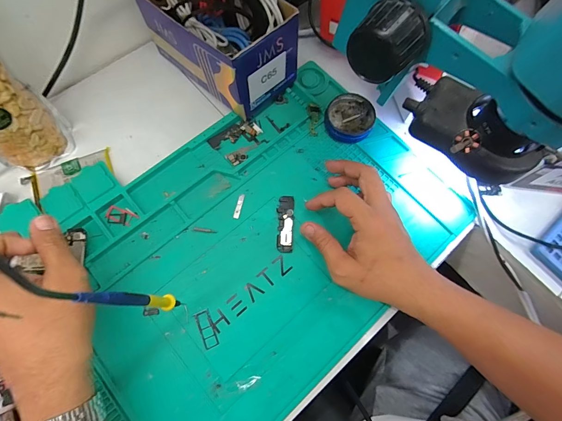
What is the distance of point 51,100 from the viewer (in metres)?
0.40

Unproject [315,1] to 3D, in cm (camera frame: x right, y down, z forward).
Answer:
(4.7, -28.4, 42.5)

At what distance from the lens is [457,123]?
29.2 cm

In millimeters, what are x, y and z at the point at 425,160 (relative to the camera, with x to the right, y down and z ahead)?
(184, -63, 398)

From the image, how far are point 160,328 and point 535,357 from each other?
349 mm

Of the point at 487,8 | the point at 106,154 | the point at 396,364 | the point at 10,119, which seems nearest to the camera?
the point at 487,8

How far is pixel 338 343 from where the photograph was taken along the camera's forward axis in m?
0.33

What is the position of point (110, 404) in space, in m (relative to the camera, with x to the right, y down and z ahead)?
(-0.161, 0.184, 0.296)

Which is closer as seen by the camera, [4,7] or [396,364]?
[4,7]

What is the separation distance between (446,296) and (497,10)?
24.7 centimetres

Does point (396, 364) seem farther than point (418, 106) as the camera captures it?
Yes

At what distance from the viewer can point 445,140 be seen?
0.944 feet

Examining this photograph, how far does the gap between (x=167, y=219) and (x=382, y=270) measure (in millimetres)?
242

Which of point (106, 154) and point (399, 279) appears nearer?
point (399, 279)

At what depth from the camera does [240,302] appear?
33.4 centimetres

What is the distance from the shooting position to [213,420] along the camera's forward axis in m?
0.30

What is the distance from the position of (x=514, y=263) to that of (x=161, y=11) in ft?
1.64

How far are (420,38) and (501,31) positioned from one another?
0.09 m

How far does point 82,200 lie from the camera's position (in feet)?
1.17

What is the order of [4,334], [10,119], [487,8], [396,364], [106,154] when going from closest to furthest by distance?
[4,334] < [487,8] < [10,119] < [106,154] < [396,364]

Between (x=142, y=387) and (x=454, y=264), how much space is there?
1.436ft

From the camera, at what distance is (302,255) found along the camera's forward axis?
1.165 ft

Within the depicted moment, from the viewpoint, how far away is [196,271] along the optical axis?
1.128 ft
